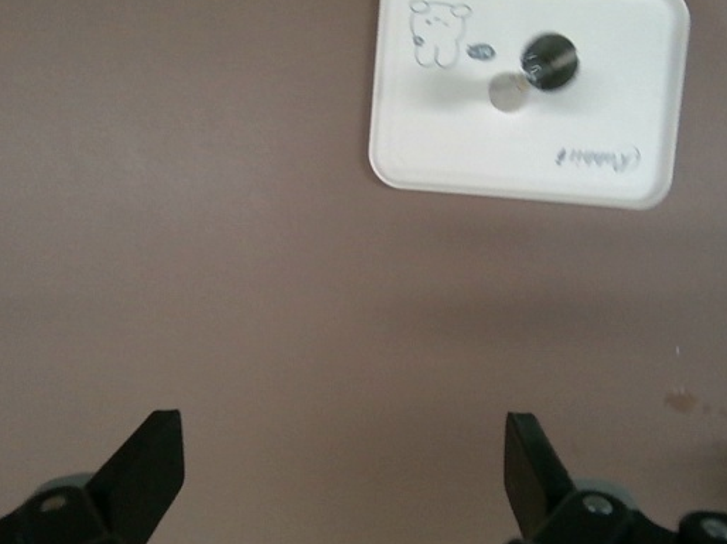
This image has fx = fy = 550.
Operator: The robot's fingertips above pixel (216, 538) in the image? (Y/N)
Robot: Y.
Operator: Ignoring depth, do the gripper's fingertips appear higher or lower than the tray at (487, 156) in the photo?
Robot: Lower.
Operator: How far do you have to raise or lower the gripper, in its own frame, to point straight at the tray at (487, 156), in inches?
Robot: up: 4.4
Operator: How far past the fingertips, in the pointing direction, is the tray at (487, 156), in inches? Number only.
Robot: 15.6
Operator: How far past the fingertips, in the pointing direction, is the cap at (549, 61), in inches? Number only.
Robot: 11.1
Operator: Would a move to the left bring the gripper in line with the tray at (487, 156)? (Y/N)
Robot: N.
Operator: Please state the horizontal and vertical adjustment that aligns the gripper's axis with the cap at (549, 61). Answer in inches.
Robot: right: 5.7, then up: 7.0
